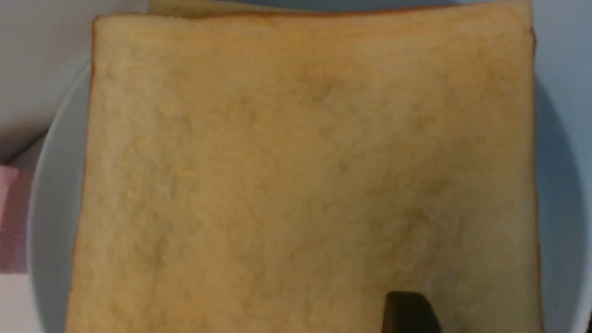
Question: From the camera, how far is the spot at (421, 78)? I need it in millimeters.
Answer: 154

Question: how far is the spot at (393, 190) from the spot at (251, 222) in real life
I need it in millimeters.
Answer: 38

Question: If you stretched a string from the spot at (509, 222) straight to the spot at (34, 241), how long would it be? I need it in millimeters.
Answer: 156

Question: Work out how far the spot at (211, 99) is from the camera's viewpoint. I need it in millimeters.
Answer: 156

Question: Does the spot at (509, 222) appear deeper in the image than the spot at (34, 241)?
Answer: No

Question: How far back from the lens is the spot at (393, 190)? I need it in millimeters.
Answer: 144

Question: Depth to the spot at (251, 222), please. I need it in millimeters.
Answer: 145

